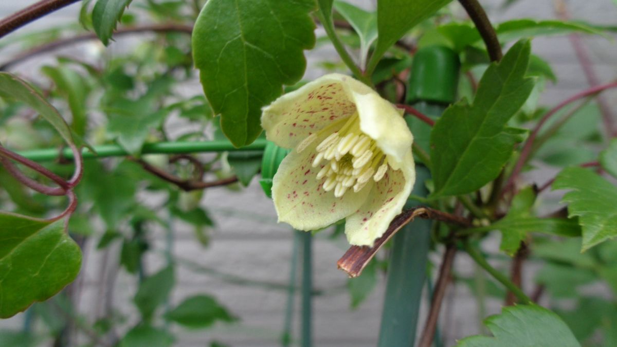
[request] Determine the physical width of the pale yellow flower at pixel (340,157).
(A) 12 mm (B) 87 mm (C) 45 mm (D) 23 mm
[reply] C
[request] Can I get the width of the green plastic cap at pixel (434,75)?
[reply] 15 mm.
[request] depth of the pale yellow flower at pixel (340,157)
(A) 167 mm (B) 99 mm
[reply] A
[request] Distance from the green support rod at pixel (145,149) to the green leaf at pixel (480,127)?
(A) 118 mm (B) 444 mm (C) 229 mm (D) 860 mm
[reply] A
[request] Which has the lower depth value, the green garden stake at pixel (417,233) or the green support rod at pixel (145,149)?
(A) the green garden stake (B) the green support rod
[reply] A
